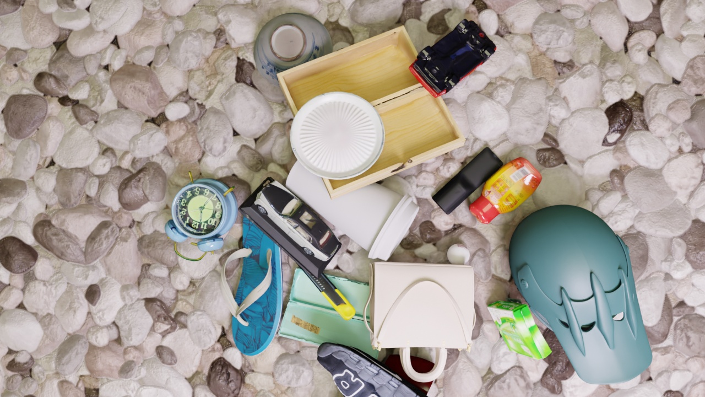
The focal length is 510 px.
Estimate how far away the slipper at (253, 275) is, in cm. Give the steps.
Edges: (256, 226), (248, 356)
Actual size across the line of sight ≈ 23.7 cm
Size in the image = √((256 − 248)² + (356 − 226)²) = 130 px
Depth = focal length × actual size / size in the image = 510 × 23.7 / 130 = 93.0 cm
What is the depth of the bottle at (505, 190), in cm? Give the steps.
Edges: (475, 217), (533, 165)
Actual size across the line of sight ≈ 14.0 cm
Size in the image = √((533 − 475)² + (217 − 165)²) = 78 px
Depth = focal length × actual size / size in the image = 510 × 14.0 / 78 = 91.5 cm
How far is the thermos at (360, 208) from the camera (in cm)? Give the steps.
Edges: (287, 175), (406, 235)
Actual size across the line of sight ≈ 23.7 cm
Size in the image = √((406 − 287)² + (235 − 175)²) = 133 px
Depth = focal length × actual size / size in the image = 510 × 23.7 / 133 = 90.9 cm
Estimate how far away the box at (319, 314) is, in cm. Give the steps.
Edges: (278, 330), (378, 352)
Actual size across the line of sight ≈ 18.8 cm
Size in the image = √((378 − 278)² + (352 − 330)²) = 102 px
Depth = focal length × actual size / size in the image = 510 × 18.8 / 102 = 94.0 cm
